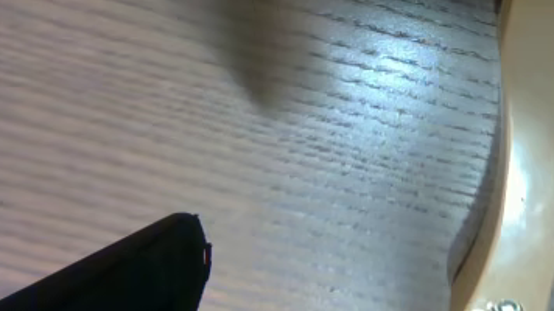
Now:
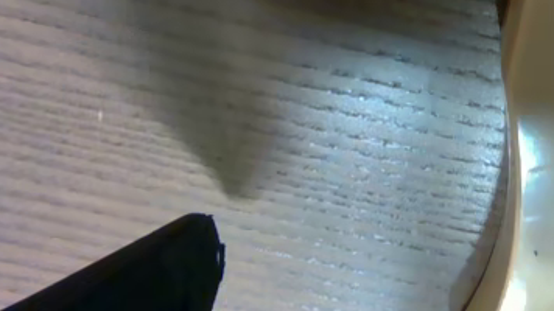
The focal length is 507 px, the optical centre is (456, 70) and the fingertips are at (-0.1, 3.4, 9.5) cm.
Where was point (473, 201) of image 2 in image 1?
[471, 166]
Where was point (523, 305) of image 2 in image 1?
[507, 261]
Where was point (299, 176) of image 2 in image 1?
[326, 141]
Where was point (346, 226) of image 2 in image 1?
[362, 188]
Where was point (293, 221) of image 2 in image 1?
[317, 183]
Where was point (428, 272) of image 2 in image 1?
[430, 234]
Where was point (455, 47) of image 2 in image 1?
[461, 30]
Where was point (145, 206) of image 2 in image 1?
[194, 167]
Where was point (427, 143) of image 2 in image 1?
[434, 113]
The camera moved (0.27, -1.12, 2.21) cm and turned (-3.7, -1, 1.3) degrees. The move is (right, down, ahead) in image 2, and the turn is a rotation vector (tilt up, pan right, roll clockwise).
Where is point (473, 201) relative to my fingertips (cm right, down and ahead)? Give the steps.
Match in image 1: (471, 166)
Lens distortion: small
With the camera's turn undone = (471, 166) rotated by (3.7, 1, -1.3) degrees = (481, 132)
Parallax in y = 132 - 201 = -69 px
Pixels from centre = 132 - 70 = 62 px
Depth = (focal length * move down - pixels from centre * move ahead) / parallax = (507 * (-1.12) - 62 * 2.21) / (-69) = (-567.84 - 137.02) / (-69) = -704.86 / (-69) = 10.2 cm
Right of the camera = (x - centre x) * depth / focal length = (473 - 456) * 10.2 / 507 = 0.3 cm
Down from the camera = (y - centre y) * depth / focal length = (201 - 70) * 10.2 / 507 = 2.6 cm
Offset = (right, down, depth) - fingertips = (0.3, 2.6, 10.2) - (-0.1, 3.4, 9.5) = (0.4, -0.8, 0.7) cm
Between the fingers? maybe
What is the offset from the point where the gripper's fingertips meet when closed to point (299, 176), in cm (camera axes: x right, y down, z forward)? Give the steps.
Match in image 1: (326, 141)
Lens distortion: small
With the camera's turn undone = (326, 141) rotated by (3.7, 1, -1.3) degrees = (338, 110)
Parallax in y = 110 - 176 = -66 px
Pixels from centre = 110 - 70 = 40 px
Depth = (focal length * move down - pixels from centre * move ahead) / parallax = (507 * (-1.12) - 40 * 2.21) / (-66) = (-567.84 - 88.4) / (-66) = -656.24 / (-66) = 9.9 cm
Right of the camera = (x - centre x) * depth / focal length = (299 - 456) * 9.9 / 507 = -3.1 cm
Down from the camera = (y - centre y) * depth / focal length = (176 - 70) * 9.9 / 507 = 2.1 cm
Offset = (right, down, depth) - fingertips = (-3.1, 2.1, 9.9) - (-0.1, 3.4, 9.5) = (-3.0, -1.3, 0.4) cm
Between the fingers? maybe
